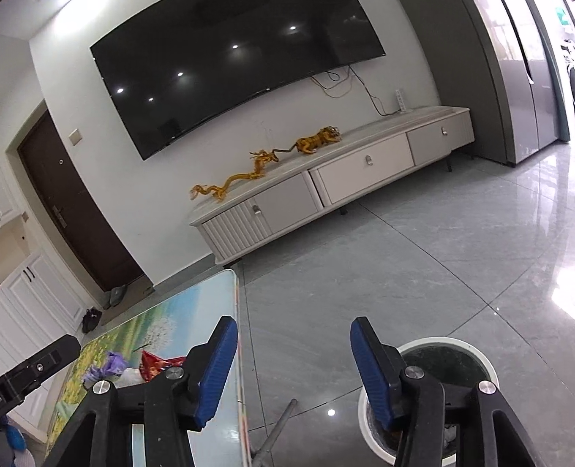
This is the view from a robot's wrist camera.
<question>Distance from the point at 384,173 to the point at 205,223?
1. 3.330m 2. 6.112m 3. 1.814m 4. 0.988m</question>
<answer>4</answer>
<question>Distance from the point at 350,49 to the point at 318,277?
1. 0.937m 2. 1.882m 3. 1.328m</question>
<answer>3</answer>
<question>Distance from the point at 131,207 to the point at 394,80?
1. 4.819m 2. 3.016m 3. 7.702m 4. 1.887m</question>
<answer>4</answer>
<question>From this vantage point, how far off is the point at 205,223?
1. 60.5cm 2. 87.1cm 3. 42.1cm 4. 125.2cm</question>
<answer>4</answer>
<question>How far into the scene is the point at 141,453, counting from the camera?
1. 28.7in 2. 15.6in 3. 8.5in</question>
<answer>3</answer>
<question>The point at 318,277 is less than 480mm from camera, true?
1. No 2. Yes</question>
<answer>1</answer>
